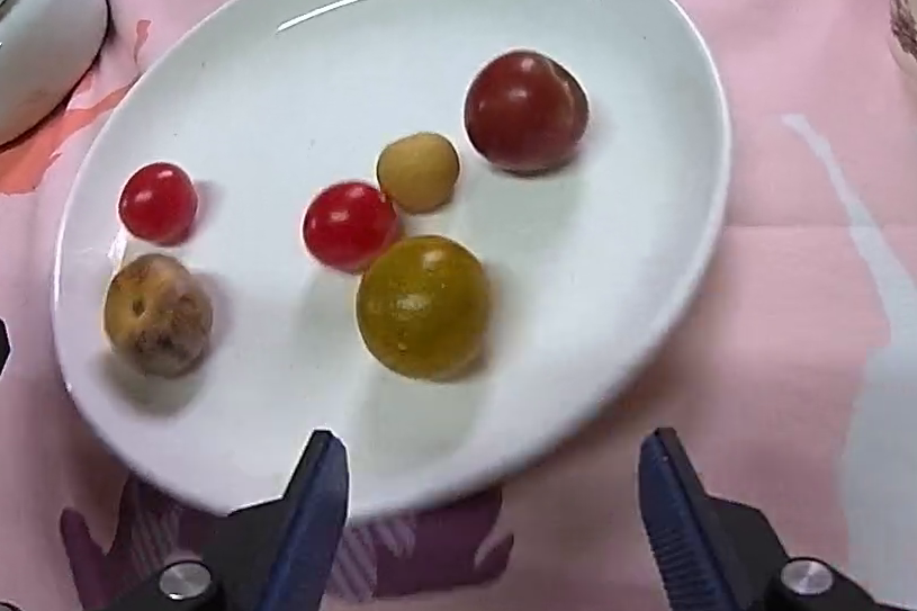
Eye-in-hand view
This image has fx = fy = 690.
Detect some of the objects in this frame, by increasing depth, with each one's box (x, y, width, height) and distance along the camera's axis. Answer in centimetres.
- dark red tomato: [465, 51, 125, 122]; 21.4 cm
- dark red tomato: [303, 181, 95, 92]; 21.7 cm
- small yellow fruit: [376, 132, 84, 82]; 22.4 cm
- red cherry tomato: [118, 162, 80, 83]; 24.0 cm

